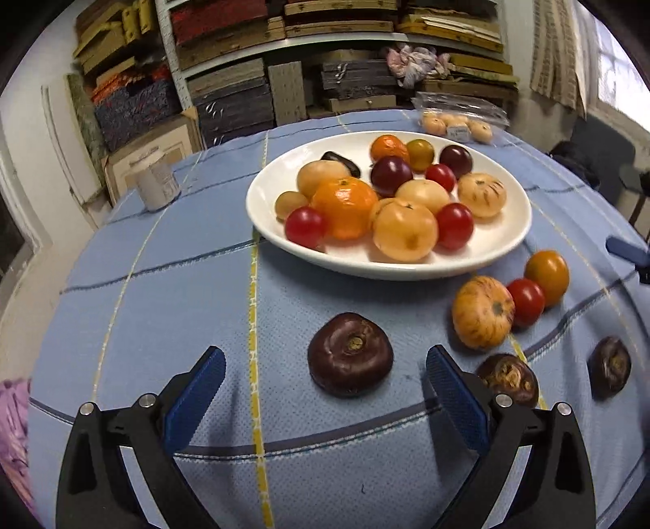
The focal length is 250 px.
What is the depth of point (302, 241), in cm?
15.2
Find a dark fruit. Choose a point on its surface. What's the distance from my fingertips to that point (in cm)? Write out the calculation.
Where the fingertips would meet: pixel (325, 342), depth ≈ 13.1 cm
Dark fruit: pixel (350, 351), depth ≈ 11.3 cm
Ahead = object depth - fingertip depth = 11.3 - 13.1 = -1.8 cm
Right of the fingertips ≈ 1.2 cm
Down from the fingertips ≈ 0.0 cm
Distance = sqrt(ahead^2 + right^2 + down^2) = sqrt((-1.8)^2 + 1.2^2 + 0.0^2) = 2.2 cm
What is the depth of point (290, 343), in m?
0.143
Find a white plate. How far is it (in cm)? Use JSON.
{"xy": [492, 239], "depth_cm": 16.0}
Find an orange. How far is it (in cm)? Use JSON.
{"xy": [346, 201], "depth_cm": 15.7}
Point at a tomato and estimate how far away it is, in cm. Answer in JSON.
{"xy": [527, 294], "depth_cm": 11.2}
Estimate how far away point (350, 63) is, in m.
0.898
